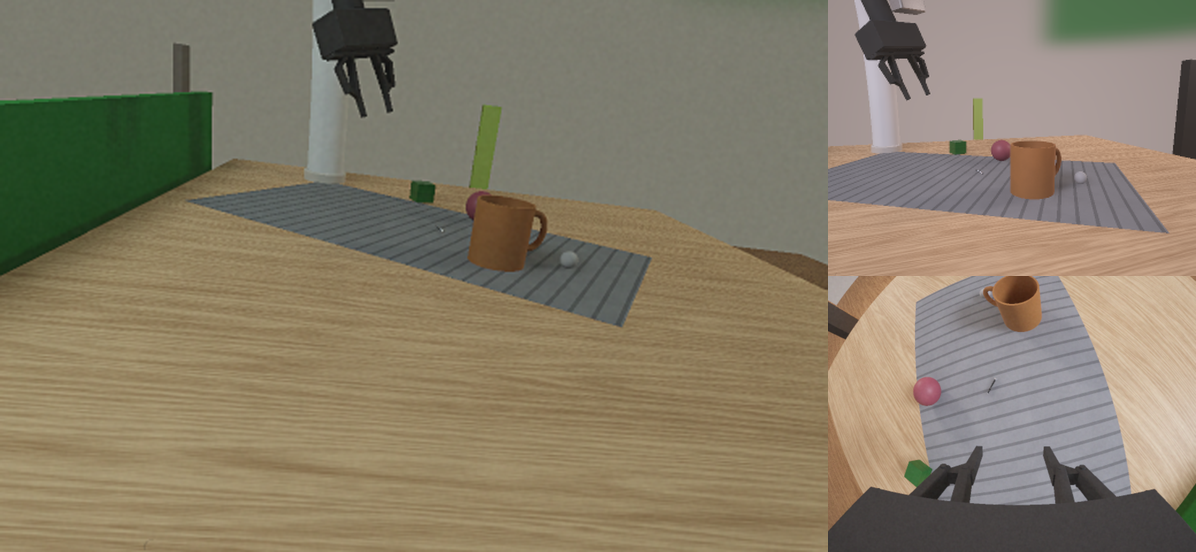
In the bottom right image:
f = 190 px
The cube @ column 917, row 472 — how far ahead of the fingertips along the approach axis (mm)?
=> Looks like 131 millimeters.
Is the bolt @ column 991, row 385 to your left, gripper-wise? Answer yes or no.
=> Yes.
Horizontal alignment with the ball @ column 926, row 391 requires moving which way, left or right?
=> Pretty sure it's left.
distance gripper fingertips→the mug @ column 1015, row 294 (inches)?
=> About 12.5 inches straight-line.
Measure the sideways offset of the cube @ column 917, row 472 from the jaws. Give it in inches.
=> Looks like 7.2 inches left.
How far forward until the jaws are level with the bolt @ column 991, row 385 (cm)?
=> I'd say 19.9 centimeters.
